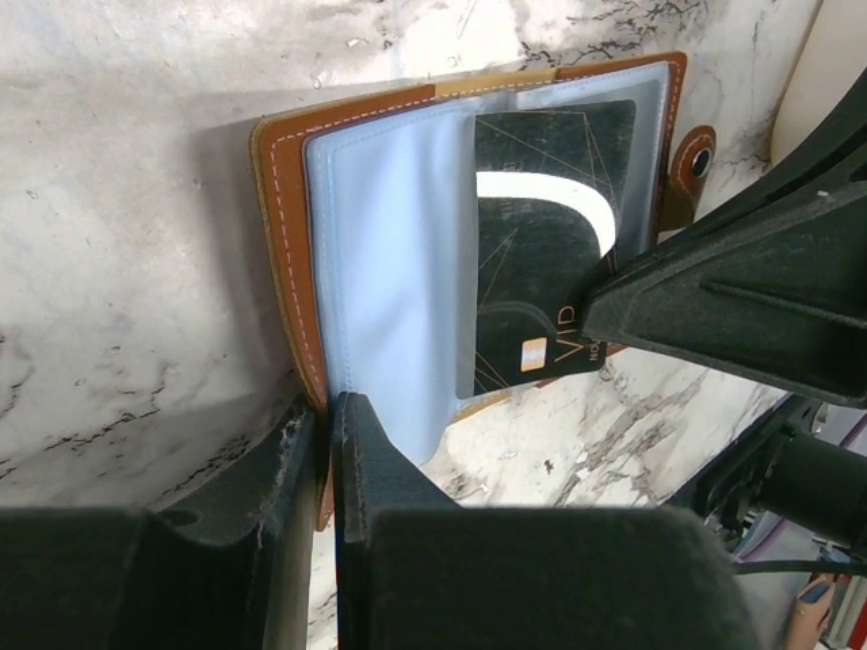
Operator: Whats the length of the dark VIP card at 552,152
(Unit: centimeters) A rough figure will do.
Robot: 8 centimeters
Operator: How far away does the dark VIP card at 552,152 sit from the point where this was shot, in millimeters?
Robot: 166 millimeters
